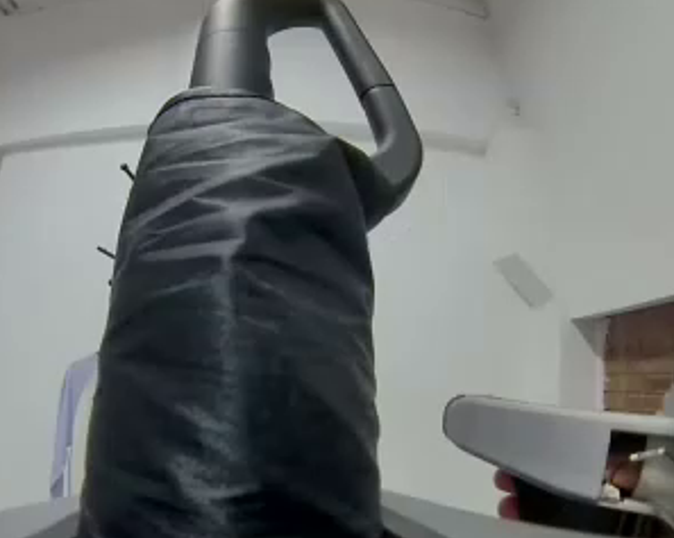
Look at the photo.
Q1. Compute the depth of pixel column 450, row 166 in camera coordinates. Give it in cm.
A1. 148.9 centimeters

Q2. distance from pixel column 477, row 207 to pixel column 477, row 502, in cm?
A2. 112.6 centimeters

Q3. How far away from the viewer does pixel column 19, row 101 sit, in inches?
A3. 51.4 inches

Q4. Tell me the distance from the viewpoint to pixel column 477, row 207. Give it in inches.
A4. 57.3 inches

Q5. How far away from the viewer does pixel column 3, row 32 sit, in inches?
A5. 56.5 inches

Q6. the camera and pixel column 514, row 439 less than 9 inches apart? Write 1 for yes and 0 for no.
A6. 1

